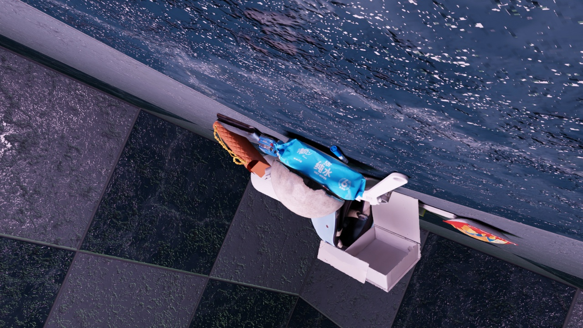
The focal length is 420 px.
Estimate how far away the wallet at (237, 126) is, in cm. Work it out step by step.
Endpoints: (216, 116), (259, 137)
True size ≈ 12.3 cm
Apparent size = √((259 - 216)² + (137 - 116)²) = 48 px
Distance from the camera = focal length × true size / apparent size = 420 × 12.3 / 48 = 107.6 cm
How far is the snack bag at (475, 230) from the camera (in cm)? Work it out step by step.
Endpoints: (449, 219), (515, 245)
True size ≈ 18.2 cm
Apparent size = √((515 - 449)² + (245 - 219)²) = 71 px
Distance from the camera = focal length × true size / apparent size = 420 × 18.2 / 71 = 107.7 cm
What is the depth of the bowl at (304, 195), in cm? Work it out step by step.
Endpoints: (269, 163), (340, 207)
True size ≈ 18.3 cm
Apparent size = √((340 - 269)² + (207 - 163)²) = 84 px
Distance from the camera = focal length × true size / apparent size = 420 × 18.3 / 84 = 91.5 cm
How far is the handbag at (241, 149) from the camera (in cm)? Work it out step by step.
Endpoints: (215, 121), (263, 175)
True size ≈ 20.4 cm
Apparent size = √((263 - 215)² + (175 - 121)²) = 72 px
Distance from the camera = focal length × true size / apparent size = 420 × 20.4 / 72 = 119.0 cm
